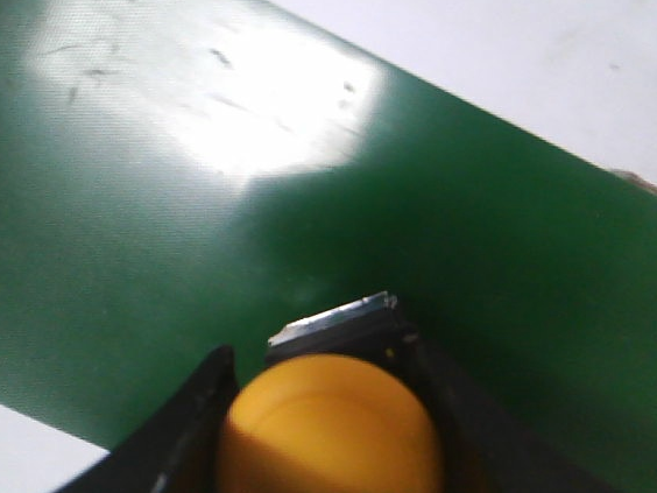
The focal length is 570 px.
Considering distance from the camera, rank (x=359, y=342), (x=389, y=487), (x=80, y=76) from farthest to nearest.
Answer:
1. (x=80, y=76)
2. (x=359, y=342)
3. (x=389, y=487)

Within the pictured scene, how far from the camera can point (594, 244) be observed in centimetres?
18.4

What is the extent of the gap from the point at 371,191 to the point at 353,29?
0.315 feet

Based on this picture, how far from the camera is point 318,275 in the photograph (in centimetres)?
18.2

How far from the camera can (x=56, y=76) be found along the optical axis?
6.86 inches

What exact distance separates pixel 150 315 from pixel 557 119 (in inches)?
7.32

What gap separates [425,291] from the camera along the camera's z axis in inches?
7.24

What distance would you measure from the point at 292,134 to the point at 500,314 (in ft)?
0.29

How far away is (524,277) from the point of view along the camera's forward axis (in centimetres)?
18.4

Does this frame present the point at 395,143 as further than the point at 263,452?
Yes

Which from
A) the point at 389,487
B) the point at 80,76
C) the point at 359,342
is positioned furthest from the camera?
the point at 80,76

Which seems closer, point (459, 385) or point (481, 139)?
point (459, 385)

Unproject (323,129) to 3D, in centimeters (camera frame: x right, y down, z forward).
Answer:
(-0.2, -3.6, 17.8)

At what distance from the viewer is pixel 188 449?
7.8 centimetres

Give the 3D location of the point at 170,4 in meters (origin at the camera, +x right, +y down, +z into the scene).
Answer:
(-0.048, -0.074, 0.173)

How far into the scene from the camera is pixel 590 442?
190 millimetres

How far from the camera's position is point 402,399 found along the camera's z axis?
0.09 metres

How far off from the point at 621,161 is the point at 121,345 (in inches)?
8.50

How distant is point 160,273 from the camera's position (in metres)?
0.18

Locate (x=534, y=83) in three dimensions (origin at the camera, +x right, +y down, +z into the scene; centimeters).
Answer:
(8.8, -7.0, 24.8)

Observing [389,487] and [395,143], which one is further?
[395,143]

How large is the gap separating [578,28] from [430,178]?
125 mm
